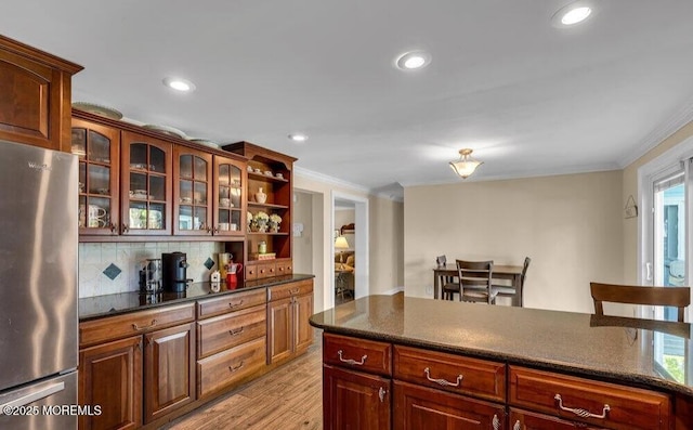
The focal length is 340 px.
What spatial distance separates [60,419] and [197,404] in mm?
1104

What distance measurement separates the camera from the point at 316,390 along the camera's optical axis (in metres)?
3.00

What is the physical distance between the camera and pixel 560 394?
1.25 meters

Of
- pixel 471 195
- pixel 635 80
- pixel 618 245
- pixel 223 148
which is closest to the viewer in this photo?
pixel 635 80

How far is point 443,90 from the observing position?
221cm

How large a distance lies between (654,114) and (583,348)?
7.86 feet

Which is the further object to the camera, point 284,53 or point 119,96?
point 119,96

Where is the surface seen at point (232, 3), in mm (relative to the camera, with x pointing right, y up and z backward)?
(-468, 864, -1372)

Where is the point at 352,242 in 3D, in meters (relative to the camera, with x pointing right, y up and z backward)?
(0.17, -0.76, -9.45)

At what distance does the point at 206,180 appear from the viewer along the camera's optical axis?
3.05 m

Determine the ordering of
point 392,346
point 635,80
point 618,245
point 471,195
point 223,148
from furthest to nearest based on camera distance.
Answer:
point 471,195 > point 618,245 > point 223,148 > point 635,80 > point 392,346

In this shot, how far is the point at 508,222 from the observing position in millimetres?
5371

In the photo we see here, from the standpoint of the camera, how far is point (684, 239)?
278 cm

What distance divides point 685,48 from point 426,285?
4830 millimetres

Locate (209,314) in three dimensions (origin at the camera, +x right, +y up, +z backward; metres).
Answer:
(-1.10, -0.80, -2.69)

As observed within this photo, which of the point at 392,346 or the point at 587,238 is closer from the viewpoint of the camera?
the point at 392,346

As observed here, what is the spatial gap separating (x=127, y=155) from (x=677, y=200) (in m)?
4.72

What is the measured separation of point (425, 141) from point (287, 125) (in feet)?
4.68

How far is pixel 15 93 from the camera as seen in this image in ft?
5.18

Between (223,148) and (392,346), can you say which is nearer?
(392,346)

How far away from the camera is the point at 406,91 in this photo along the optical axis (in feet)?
7.30

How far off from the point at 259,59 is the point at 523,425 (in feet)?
6.86

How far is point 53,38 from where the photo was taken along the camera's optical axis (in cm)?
161
